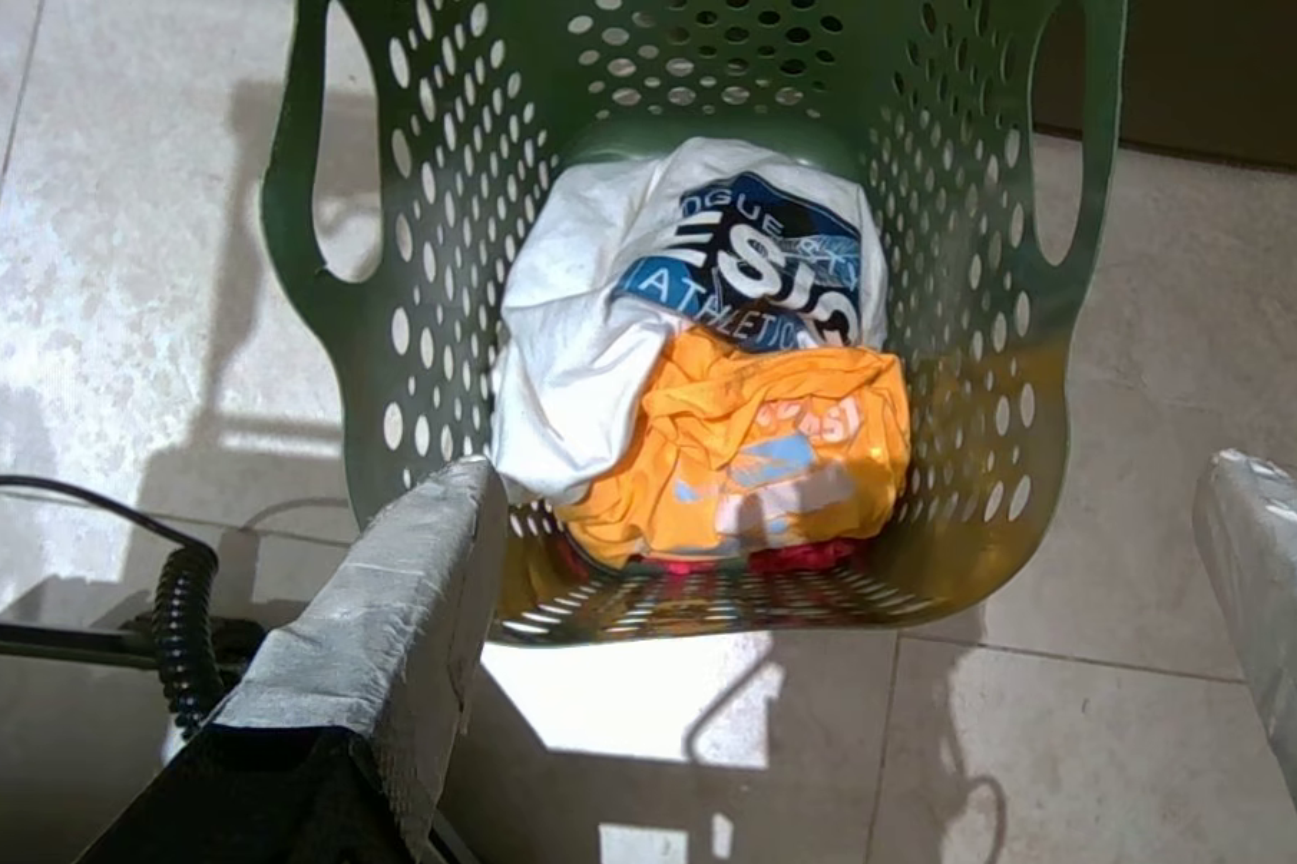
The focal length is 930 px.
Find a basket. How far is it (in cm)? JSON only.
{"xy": [533, 88], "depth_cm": 55.2}
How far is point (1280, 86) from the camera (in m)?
0.580
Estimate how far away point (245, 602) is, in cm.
62.9
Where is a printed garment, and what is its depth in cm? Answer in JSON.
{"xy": [763, 467], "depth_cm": 51.2}
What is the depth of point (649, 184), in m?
0.562
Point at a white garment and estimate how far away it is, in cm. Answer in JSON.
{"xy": [578, 356], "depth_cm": 47.7}
